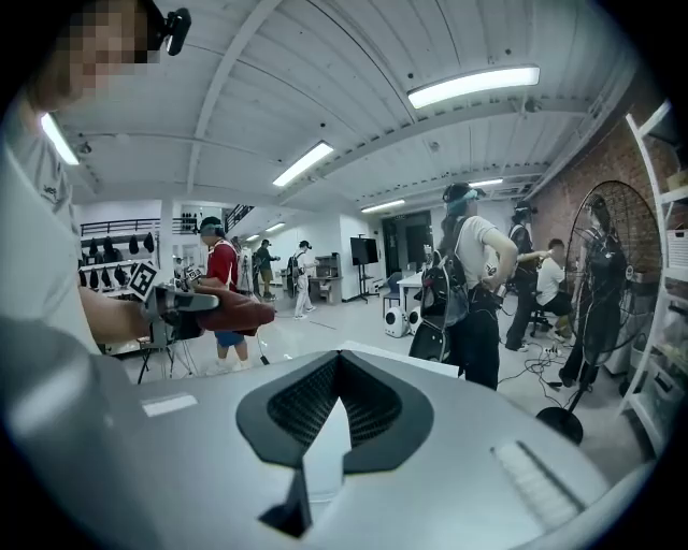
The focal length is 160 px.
Not the pixel distance, the real one: how far is the spot at pixel column 406, row 185 from the spot at pixel column 337, row 239? Use metres. Round it. Reply in plain English. -> It's about 2.3 metres.
How far is the spot at pixel column 439, row 194 from me, looking through this camera? Use metres. Round it. Reply in plain English. -> 3.8 metres, roughly.
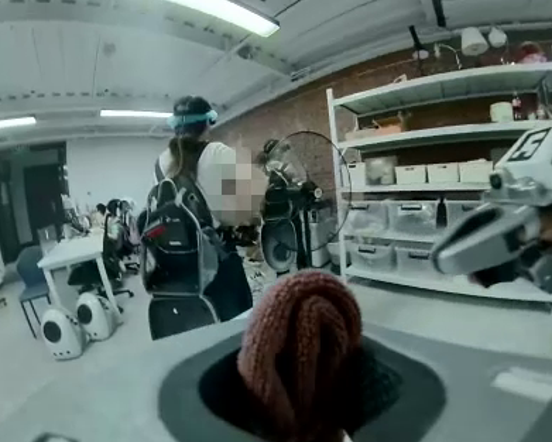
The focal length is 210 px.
Not the pixel distance, the real one: how far is the spot at pixel column 302, row 50 from the spot at pixel column 233, row 117? Use metres. Round it. Reply in plain English. -> It's about 2.1 metres.
How far is the spot at pixel column 116, row 338 from me, looking through this camera? Use metres. Round it. Reply in plain English. -> 1.6 metres, roughly.
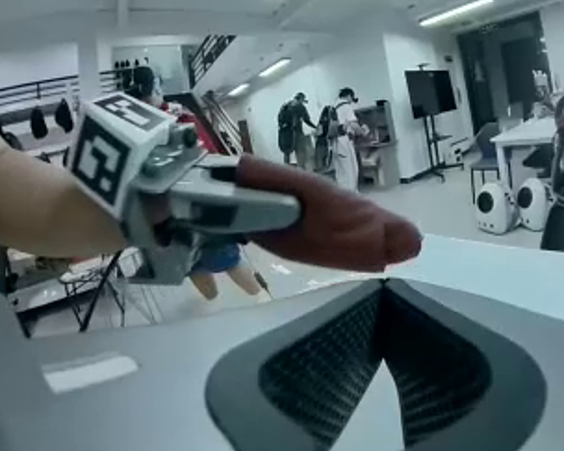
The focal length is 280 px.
Not the pixel distance, the real one: how far is the spot at pixel column 145, row 214 from the spot at pixel column 236, row 54? Use metres. Round it. Reply in plain English. -> It's about 5.4 metres.
How far is the spot at pixel column 305, row 270 from me, looking through this camera? Use metres. Round it. Reply in plain English. -> 2.6 metres, roughly.
